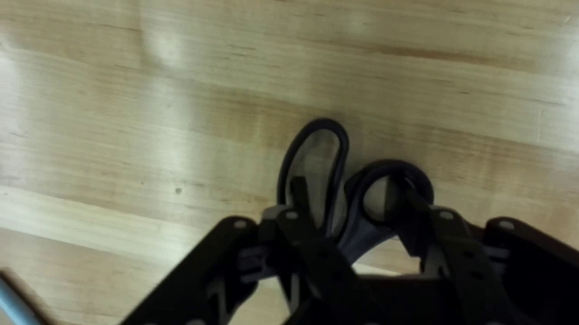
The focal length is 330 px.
0.1 m — is the scissors at (363, 237) closer than that to the camera?
A: No B: Yes
A
0.4 m — is the surface at (497, 150) closer than that to the camera?
A: Yes B: No
A
0.09 m — is the surface at (179, 214) closer than that to the camera?
A: No B: Yes
A
0.1 m — is the surface at (543, 229) closer than that to the camera?
A: Yes B: No
B
0.35 m — is the surface at (541, 146) closer than that to the camera?
A: No B: Yes
B
0.4 m — is the surface at (192, 234) closer than that to the camera?
A: Yes B: No
A
Give the depth of the surface at (456, 41) relative to the camera.
A: 0.29 m B: 0.99 m C: 0.53 m D: 0.15 m
D
So how far away from us is the surface at (448, 41) in this picture?
A: 0.16 m B: 0.09 m C: 0.28 m
A
